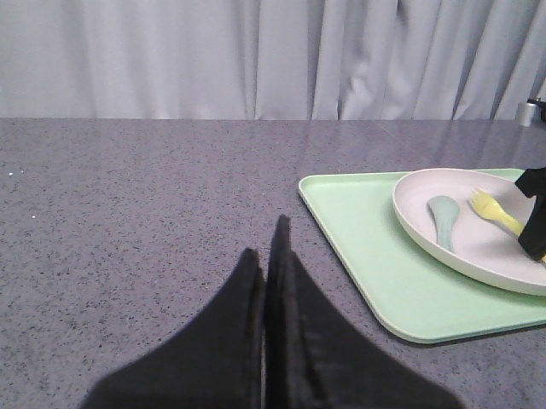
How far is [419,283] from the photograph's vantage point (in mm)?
397

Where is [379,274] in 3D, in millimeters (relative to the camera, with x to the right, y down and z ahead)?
(101, 85, 401)

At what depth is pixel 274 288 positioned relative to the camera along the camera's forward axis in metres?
0.11

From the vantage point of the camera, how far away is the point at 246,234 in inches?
17.36

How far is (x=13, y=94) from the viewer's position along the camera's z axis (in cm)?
62.5

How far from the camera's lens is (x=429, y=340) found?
32.7cm

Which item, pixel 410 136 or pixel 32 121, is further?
pixel 410 136

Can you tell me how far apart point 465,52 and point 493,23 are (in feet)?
0.22

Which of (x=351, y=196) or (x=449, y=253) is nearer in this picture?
(x=449, y=253)

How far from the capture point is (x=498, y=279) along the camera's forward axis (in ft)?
1.24

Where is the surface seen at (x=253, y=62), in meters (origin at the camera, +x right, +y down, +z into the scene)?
(-0.033, -0.206, 0.702)

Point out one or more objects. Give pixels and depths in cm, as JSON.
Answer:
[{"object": "tray", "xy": [367, 247], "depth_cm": 43.8}, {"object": "plate", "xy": [498, 252], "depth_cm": 45.0}, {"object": "spoon", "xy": [444, 220], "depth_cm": 47.6}]

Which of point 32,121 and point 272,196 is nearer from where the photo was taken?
point 272,196

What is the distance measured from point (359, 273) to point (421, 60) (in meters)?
0.53

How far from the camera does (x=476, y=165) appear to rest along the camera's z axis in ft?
2.19

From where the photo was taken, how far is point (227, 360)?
65mm

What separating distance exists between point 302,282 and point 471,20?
2.734ft

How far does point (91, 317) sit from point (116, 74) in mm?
441
